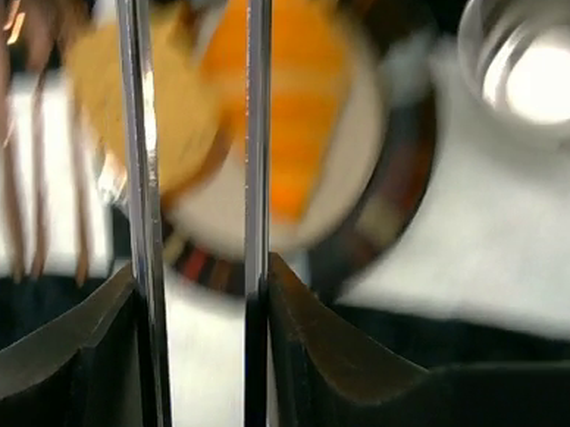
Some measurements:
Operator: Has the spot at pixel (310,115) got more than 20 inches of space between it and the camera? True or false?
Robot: false
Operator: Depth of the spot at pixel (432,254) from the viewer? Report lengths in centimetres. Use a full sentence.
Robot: The spot at pixel (432,254) lies at roughly 32.3 centimetres from the camera.
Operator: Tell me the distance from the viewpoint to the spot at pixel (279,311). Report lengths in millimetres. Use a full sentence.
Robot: In this image, the depth of the spot at pixel (279,311) is roughly 106 millimetres.
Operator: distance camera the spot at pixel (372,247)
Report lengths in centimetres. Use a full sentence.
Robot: The distance between the lens and the spot at pixel (372,247) is 31.9 centimetres.
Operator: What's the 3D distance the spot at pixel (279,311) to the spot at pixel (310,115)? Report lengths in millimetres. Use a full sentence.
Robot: A straight line from the spot at pixel (279,311) to the spot at pixel (310,115) would be 214 millimetres long.
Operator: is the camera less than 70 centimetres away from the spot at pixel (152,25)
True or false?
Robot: true
